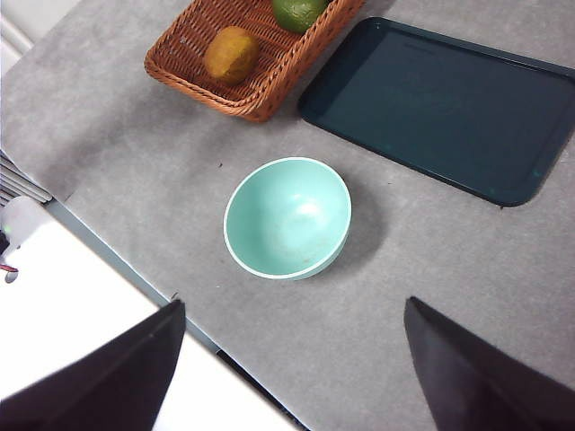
How far from the camera would you say the dark green flat tray @ [441, 104] is (m)?
That's 0.43 m.

Relative to the hand, does the dark green flat tray @ [441, 104] fall on the left or right?
I'm going with right.

In the wrist-mounted camera's frame, is an up or a down shift needed to point at the dark green flat tray @ [441, 104]?
That's a move up.

